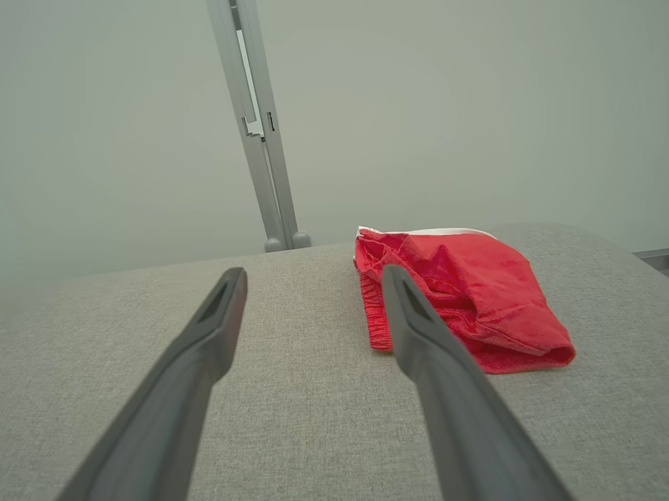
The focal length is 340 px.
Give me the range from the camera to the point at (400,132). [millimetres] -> approximately 623 millimetres
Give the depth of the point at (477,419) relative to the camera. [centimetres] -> approximately 6.5 centimetres
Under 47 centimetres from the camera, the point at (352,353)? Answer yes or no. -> yes
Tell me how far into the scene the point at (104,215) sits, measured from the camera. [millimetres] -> approximately 634 millimetres
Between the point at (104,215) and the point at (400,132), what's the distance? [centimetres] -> approximately 58.7 centimetres
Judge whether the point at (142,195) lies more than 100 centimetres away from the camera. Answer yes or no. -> no
